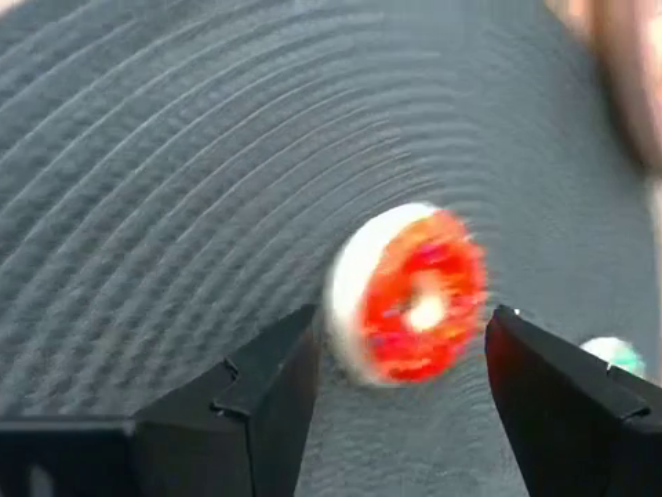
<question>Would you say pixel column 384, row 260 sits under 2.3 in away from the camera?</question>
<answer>No.</answer>
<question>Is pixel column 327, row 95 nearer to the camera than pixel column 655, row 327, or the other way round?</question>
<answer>Pixel column 327, row 95 is closest.</answer>
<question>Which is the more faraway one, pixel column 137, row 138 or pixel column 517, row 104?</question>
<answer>That's pixel column 517, row 104.</answer>
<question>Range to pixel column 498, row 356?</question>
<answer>That's 4 in.</answer>
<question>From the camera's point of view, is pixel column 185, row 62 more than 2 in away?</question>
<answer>Yes.</answer>
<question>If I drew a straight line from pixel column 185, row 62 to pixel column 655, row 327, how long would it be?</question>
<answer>I'd say 11 in.</answer>
